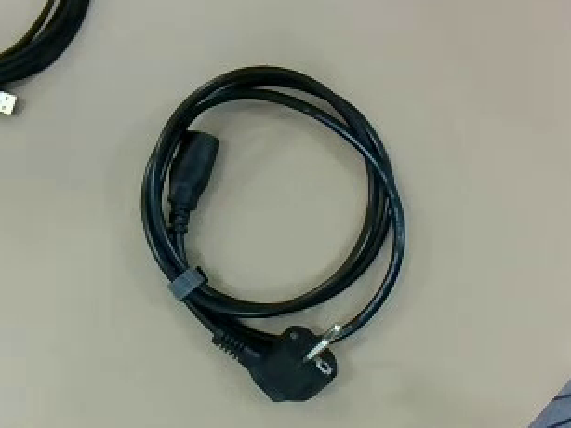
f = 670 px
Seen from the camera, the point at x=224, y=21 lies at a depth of 420mm.
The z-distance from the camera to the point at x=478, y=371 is 382mm.
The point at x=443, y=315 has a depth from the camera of 387mm.
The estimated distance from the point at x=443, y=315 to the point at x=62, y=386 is 229mm.
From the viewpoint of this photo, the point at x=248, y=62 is 415mm away.
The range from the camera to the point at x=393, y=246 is 378mm.
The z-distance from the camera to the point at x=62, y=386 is 370mm.
